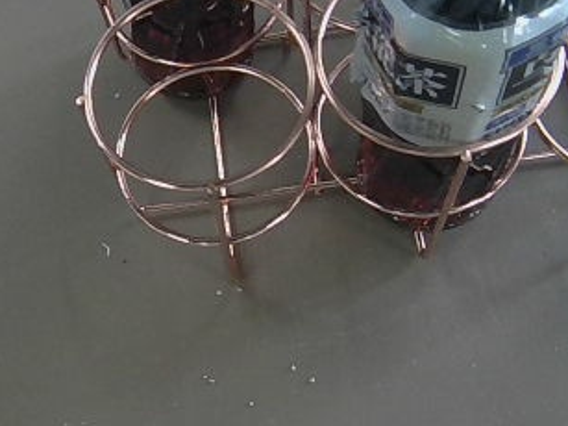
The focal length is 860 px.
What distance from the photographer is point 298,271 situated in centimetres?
41.2

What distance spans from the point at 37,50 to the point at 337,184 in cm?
18.1

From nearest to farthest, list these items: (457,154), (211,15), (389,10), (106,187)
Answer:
(389,10) < (457,154) < (211,15) < (106,187)

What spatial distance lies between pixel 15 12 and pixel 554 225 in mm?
303

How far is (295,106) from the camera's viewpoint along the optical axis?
1.455ft

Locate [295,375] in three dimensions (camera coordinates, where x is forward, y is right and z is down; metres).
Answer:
(0.394, 0.005, 0.074)

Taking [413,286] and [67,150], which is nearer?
[413,286]

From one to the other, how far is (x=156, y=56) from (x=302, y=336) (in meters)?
0.146

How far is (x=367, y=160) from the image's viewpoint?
383mm

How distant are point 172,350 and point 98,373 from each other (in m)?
0.036

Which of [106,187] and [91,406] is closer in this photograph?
[91,406]

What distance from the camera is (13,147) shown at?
1.447ft

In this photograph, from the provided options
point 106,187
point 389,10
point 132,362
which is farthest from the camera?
point 106,187

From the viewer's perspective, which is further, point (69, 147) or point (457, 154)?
point (69, 147)

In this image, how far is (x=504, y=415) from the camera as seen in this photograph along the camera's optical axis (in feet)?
1.265

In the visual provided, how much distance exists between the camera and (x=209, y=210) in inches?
16.73

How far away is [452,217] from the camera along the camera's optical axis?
40.5 cm

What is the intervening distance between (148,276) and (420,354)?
0.131 m

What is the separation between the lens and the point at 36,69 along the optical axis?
1.503ft

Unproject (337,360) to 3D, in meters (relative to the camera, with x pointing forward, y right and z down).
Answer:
(0.396, 0.024, 0.067)

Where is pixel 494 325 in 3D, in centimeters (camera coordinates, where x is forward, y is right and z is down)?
(40.1, 9.4, 5.0)

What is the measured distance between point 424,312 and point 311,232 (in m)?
0.064

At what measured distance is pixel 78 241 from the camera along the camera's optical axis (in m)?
0.421
